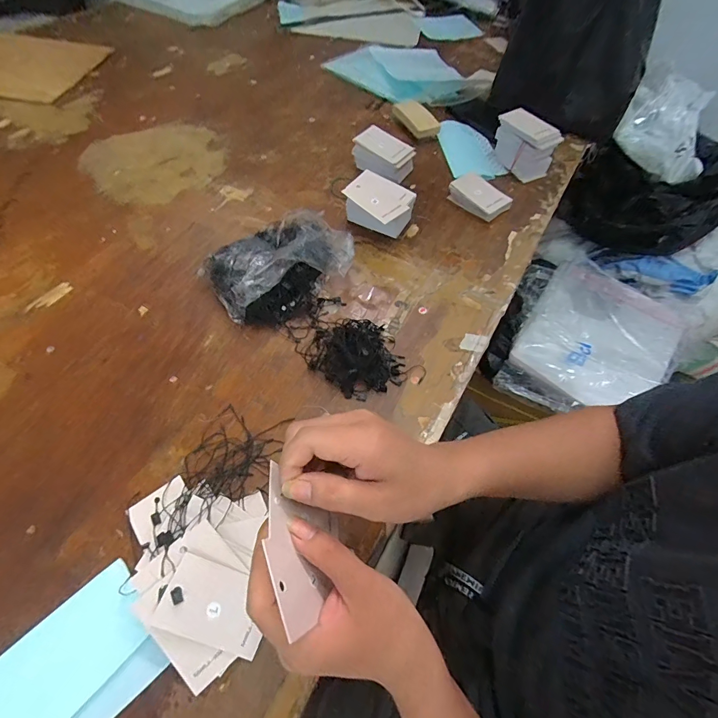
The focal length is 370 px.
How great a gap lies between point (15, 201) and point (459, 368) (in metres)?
0.67

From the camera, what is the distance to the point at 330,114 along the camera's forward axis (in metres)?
0.70

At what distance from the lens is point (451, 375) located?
0.42 m

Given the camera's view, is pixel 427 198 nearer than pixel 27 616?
No

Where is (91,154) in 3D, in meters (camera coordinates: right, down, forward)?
(-0.430, -0.330, 0.597)

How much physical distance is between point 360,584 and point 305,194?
536mm

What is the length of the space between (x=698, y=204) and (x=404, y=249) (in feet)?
2.87

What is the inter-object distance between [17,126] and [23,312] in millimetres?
412

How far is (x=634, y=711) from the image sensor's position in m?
0.22

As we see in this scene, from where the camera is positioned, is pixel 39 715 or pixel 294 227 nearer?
pixel 39 715

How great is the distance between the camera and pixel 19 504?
0.33 metres

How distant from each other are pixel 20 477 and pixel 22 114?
652mm

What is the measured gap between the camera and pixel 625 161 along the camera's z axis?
978 mm

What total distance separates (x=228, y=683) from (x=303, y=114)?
2.678ft

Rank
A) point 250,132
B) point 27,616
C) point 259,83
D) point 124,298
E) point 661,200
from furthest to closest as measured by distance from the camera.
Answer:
1. point 661,200
2. point 259,83
3. point 250,132
4. point 124,298
5. point 27,616

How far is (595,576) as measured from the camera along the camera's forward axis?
0.891ft

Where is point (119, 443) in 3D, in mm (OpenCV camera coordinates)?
(-239, 84, 370)

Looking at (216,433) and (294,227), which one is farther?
(294,227)

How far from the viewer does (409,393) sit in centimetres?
40.3

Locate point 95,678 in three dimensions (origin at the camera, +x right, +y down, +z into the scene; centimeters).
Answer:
(-19.2, 23.3, 27.1)

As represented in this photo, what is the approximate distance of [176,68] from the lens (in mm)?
753

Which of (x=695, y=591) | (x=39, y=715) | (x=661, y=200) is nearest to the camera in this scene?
(x=695, y=591)

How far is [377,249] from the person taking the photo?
517 millimetres
